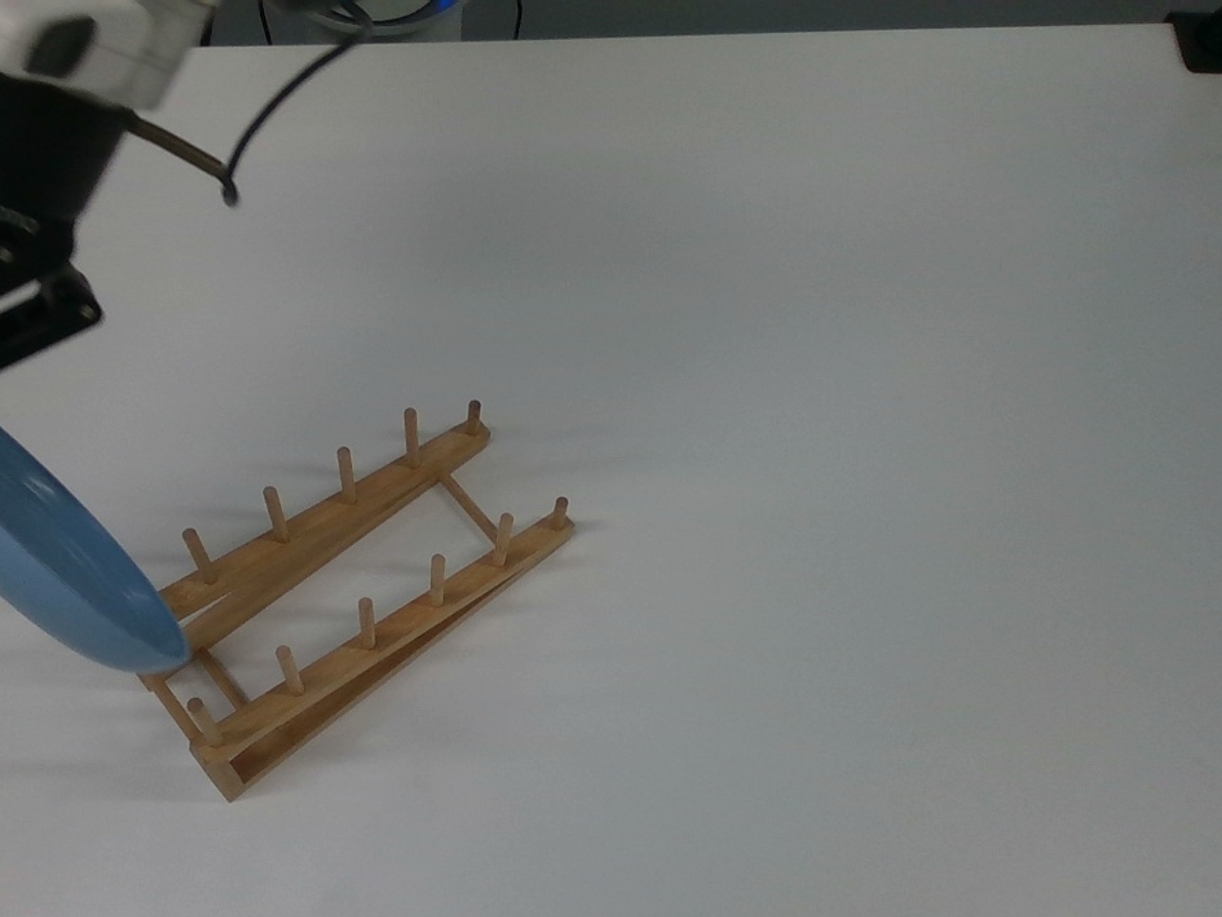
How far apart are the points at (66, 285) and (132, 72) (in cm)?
11.3
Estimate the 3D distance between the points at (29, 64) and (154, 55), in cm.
5.9
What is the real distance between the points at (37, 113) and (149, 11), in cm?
5.6
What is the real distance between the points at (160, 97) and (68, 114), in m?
0.038
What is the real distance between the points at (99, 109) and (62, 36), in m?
0.066
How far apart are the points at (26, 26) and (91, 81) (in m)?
0.068
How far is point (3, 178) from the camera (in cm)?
45.5
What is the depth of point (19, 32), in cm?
38.6
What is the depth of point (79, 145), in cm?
46.1
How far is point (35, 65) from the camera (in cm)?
40.4
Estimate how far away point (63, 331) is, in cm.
53.0
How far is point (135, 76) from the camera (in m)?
0.450
